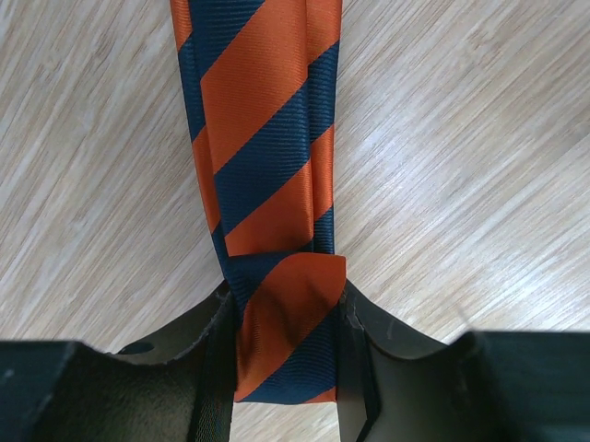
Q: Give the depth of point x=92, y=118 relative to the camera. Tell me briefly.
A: I'd estimate 12.2 cm.
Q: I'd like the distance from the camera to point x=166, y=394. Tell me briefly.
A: Looks like 5.5 cm.
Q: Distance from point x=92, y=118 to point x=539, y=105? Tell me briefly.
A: Best guess: 15.2 cm.
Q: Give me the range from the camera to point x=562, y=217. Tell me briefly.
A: Maybe 13.9 cm.
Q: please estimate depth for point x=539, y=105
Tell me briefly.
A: Depth: 12.1 cm.
